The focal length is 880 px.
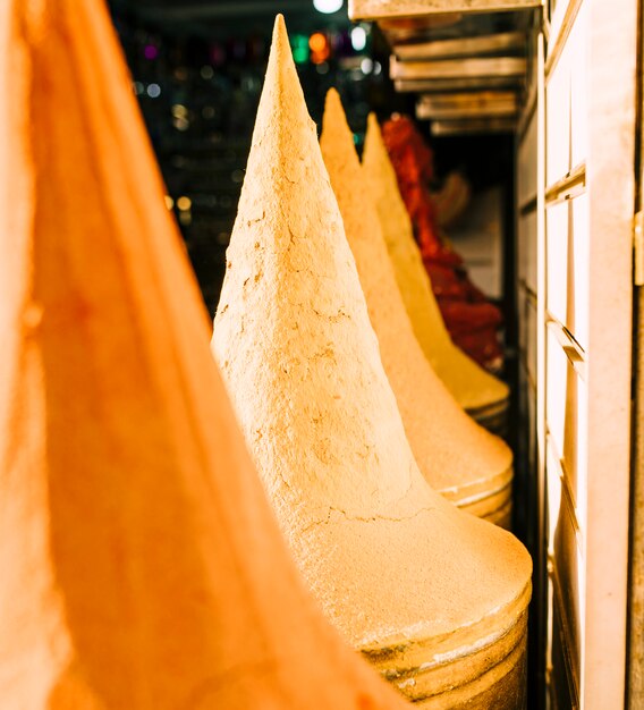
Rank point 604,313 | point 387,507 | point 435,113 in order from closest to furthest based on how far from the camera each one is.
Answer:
1. point 604,313
2. point 387,507
3. point 435,113

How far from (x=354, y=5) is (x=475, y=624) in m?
1.31

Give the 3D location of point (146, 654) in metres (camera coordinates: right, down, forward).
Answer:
(-0.16, 0.27, 0.80)

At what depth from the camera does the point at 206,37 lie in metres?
9.27

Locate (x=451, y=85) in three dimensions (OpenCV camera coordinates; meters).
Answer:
(0.50, -1.04, 3.42)

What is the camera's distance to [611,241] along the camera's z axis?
3.51ft

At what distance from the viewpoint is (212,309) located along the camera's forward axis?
22.8 ft

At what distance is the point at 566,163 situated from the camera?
5.01ft

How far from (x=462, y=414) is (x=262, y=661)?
1203 mm

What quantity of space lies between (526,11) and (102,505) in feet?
8.25

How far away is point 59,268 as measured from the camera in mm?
776

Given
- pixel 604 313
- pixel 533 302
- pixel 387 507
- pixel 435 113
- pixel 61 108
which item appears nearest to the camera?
pixel 61 108

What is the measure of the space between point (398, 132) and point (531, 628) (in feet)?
6.17

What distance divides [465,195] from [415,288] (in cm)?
385

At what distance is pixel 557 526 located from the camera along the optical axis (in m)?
1.70

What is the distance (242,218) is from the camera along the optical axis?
137 cm

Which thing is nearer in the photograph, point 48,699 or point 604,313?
point 48,699

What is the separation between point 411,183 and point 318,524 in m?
2.26

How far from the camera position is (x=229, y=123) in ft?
24.0

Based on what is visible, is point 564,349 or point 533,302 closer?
point 564,349

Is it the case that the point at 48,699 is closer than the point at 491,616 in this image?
Yes

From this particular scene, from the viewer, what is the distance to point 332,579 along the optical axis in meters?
1.19

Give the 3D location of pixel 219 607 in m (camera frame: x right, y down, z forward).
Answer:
(-0.10, 0.23, 0.82)
